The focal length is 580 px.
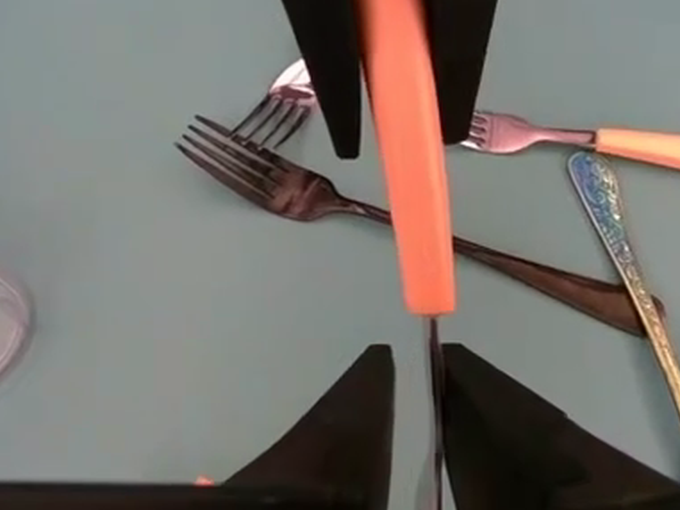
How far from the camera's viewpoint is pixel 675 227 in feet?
0.81

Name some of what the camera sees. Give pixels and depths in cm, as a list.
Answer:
- orange handle (406,172): 9.7 cm

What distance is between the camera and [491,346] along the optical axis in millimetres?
220

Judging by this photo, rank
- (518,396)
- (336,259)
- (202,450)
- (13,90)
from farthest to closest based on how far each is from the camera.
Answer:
1. (13,90)
2. (336,259)
3. (202,450)
4. (518,396)

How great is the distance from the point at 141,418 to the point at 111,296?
0.167 ft

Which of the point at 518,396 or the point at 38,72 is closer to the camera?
the point at 518,396

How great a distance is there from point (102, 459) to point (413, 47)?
0.17 metres

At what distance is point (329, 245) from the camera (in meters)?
0.24

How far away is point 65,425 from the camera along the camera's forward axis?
20.4 centimetres

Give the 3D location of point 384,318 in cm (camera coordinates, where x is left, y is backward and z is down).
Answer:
(-1.8, -22.5, 2.5)

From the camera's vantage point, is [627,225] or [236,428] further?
[627,225]

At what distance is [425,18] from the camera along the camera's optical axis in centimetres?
9.2

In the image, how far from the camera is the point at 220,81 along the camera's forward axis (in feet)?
0.93

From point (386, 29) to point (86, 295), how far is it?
0.593 feet

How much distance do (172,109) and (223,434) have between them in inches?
6.07

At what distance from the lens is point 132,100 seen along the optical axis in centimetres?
27.6

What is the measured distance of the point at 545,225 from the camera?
24.6 centimetres

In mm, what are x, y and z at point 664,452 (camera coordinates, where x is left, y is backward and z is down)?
(-116, -200, 71)
